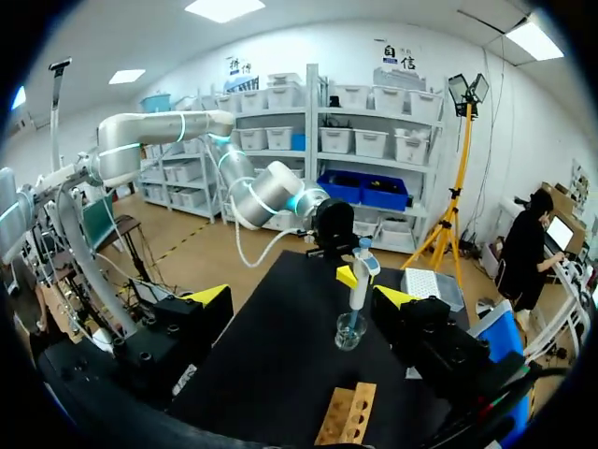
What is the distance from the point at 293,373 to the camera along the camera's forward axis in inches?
13.12

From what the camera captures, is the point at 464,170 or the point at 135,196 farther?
the point at 135,196

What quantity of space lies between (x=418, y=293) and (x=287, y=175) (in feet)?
1.534

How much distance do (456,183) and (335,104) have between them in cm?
133.1

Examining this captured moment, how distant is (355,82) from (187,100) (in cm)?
213.8

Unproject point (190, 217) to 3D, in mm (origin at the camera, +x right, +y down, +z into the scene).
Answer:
(-1740, -13, 2689)

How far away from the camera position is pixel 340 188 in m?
1.708

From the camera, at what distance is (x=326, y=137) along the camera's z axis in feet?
5.390

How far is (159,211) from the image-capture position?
2.886 metres

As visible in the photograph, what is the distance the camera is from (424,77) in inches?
54.98

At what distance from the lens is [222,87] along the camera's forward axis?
2.187m

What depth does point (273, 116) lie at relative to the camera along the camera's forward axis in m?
2.105

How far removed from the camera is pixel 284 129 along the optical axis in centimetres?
173.8

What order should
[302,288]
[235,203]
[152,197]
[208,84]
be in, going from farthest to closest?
[152,197]
[208,84]
[302,288]
[235,203]

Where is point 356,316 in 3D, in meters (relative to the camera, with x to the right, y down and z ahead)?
(0.114, 0.210, 0.374)

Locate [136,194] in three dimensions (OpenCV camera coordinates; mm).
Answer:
(-4562, -663, 3955)

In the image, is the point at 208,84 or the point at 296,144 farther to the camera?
the point at 208,84

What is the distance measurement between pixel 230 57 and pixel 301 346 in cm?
317.4

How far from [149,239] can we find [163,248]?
442 millimetres

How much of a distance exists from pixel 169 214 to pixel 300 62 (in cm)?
300.9

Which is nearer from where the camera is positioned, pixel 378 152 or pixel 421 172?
pixel 378 152

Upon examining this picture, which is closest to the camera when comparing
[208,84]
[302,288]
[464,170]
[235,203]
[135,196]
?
[235,203]

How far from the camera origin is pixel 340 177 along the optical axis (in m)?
2.071
